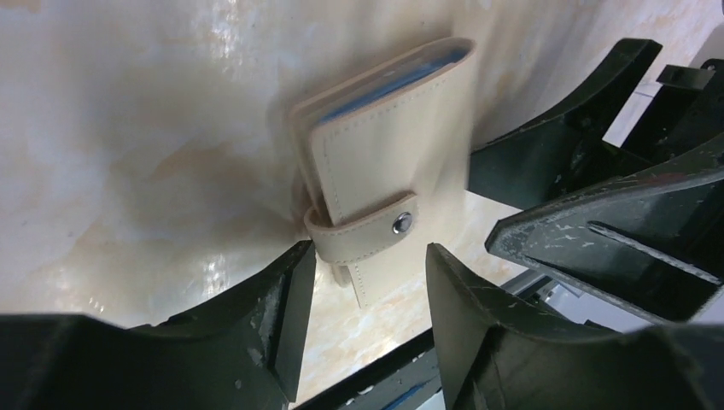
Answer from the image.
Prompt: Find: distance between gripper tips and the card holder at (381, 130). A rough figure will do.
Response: Around 5 centimeters

